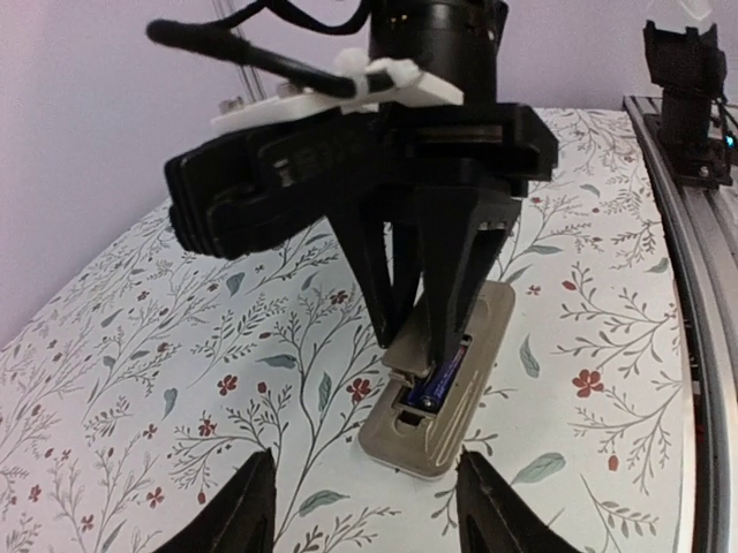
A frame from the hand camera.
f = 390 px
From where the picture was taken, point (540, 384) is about 7.7 in away.
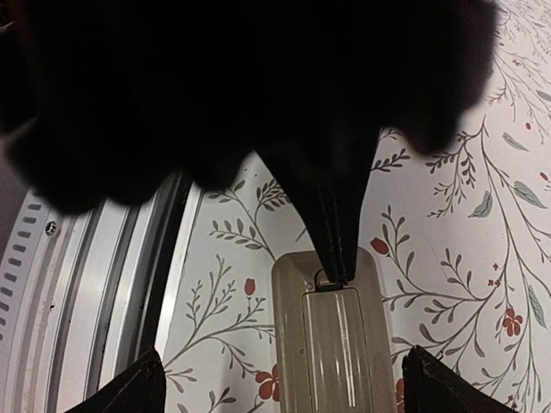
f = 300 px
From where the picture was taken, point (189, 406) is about 4.8 in away.
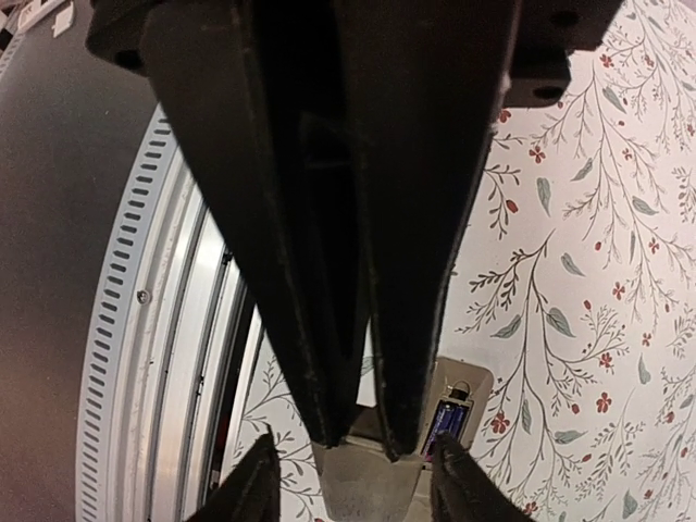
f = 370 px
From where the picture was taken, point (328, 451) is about 2.7 in away.
